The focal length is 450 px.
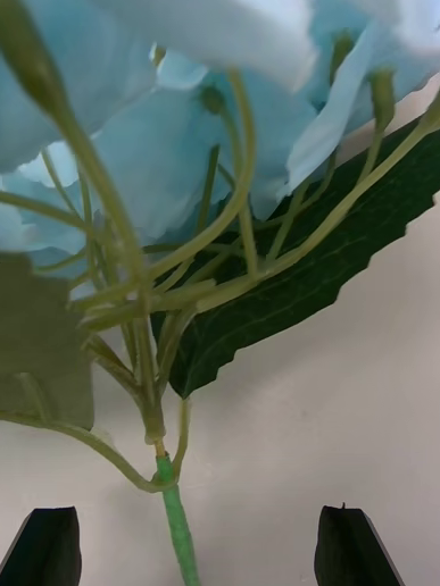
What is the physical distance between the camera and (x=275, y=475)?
5.62 inches

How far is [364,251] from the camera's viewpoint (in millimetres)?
140

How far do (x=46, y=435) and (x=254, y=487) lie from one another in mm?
67

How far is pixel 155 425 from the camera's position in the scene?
0.435ft

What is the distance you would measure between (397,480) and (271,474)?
0.144 feet

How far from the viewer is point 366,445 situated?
14.8cm

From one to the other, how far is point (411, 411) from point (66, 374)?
0.112 meters

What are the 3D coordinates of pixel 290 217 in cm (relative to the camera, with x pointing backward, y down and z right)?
(-13.3, -2.2, 2.1)

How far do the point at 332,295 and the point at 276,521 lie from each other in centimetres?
7.5

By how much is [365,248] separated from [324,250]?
0.047 feet

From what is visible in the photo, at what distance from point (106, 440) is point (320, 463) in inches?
2.72

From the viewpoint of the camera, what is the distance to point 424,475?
15.1 cm

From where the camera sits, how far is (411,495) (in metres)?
0.151

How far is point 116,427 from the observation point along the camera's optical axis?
13.4 centimetres

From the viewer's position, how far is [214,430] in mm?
139

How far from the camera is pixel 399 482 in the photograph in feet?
0.492

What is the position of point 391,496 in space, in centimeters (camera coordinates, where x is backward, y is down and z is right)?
(-15.0, 6.8, 5.7)

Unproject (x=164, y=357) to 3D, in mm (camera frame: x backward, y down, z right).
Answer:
(-138, 20, -17)

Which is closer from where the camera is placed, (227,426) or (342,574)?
(342,574)

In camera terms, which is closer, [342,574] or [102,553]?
[342,574]

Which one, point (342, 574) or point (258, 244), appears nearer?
point (342, 574)
